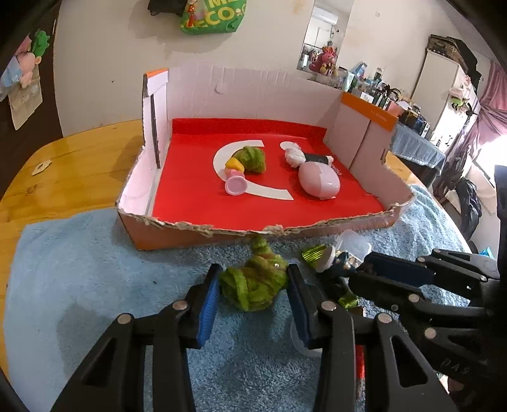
The camera is separated from the green fuzzy toy at pixel (251,157) by 19.9cm.
The camera is separated from the cardboard box at pixel (202,233) by 10.5cm.
The camera is separated from the pink egg case at pixel (318,182) by 19.0cm.
To grasp the green fuzzy toy at pixel (251,157), the gripper must open about 3.6cm.
